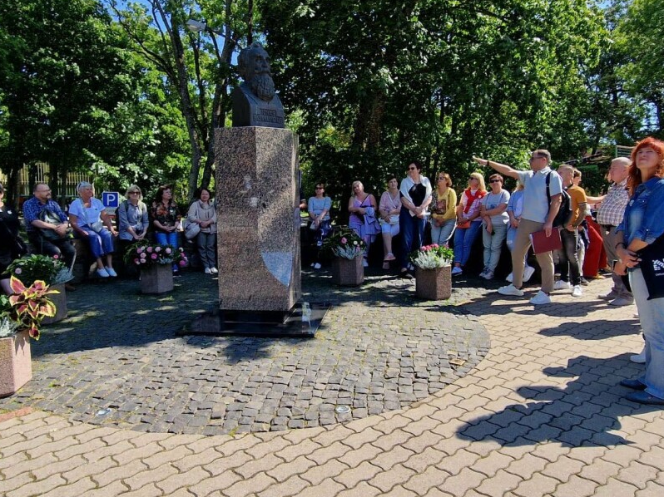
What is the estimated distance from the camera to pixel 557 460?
3343 mm

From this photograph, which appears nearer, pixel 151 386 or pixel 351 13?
pixel 151 386

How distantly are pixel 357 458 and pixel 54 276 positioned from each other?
4976 millimetres

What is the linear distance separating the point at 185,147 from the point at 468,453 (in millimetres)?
23242

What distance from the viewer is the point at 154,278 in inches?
317

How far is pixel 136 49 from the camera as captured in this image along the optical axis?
2127cm

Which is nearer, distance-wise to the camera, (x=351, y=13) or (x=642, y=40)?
(x=351, y=13)

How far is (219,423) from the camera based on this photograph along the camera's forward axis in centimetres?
381

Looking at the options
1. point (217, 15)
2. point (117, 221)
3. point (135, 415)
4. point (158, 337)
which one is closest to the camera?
point (135, 415)

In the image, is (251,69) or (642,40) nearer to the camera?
(251,69)

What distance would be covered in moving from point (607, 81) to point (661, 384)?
26.8m

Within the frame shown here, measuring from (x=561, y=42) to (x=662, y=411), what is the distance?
30.8 ft

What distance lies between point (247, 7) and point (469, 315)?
51.0ft

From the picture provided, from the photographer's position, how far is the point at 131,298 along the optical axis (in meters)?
7.80

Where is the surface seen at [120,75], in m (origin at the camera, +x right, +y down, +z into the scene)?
(-8.40, -6.87, 20.51)

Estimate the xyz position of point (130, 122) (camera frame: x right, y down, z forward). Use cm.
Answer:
(-790, -493, 2032)

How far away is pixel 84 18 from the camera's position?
66.3 feet

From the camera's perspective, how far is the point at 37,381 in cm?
455

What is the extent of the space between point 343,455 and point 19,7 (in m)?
22.5

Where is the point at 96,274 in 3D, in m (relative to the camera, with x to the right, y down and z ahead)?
(-4.08, 0.44, 9.07)

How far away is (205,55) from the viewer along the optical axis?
22.5m

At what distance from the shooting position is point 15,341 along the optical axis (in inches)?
170

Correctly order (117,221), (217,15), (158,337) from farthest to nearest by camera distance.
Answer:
(217,15), (117,221), (158,337)
